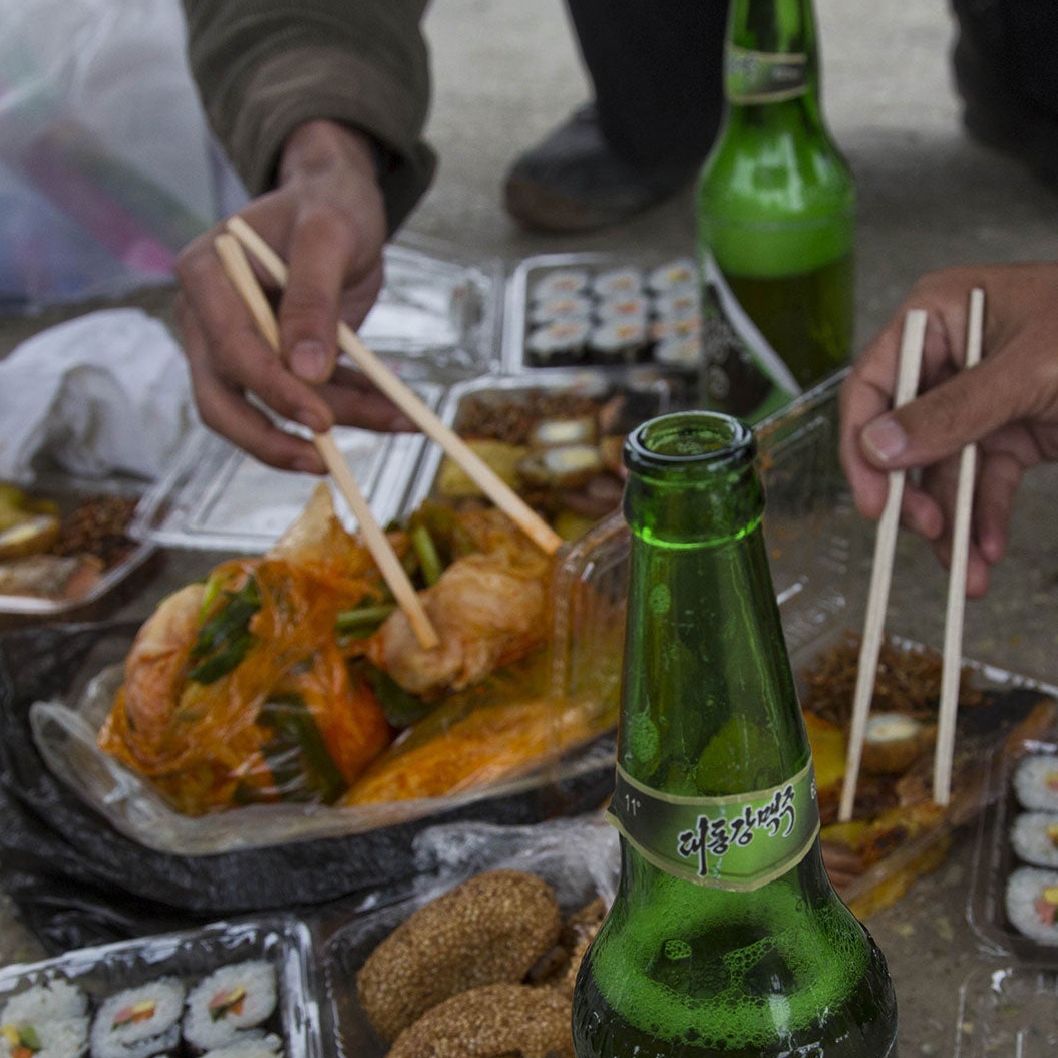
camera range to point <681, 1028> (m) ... 0.53
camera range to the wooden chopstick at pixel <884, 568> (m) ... 0.74
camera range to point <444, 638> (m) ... 0.79
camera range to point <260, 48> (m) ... 0.91
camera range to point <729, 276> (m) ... 0.96
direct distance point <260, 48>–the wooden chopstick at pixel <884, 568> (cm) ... 36
